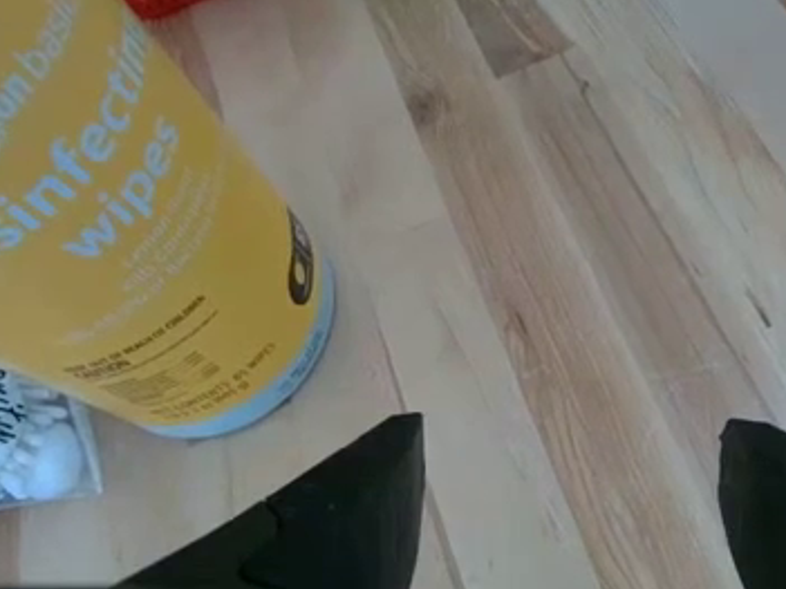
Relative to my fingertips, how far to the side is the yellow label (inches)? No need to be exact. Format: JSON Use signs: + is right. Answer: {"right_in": -5}
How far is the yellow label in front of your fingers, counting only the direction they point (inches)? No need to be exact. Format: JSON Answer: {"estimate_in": 3}
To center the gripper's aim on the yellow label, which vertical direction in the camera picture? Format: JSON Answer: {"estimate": "up"}
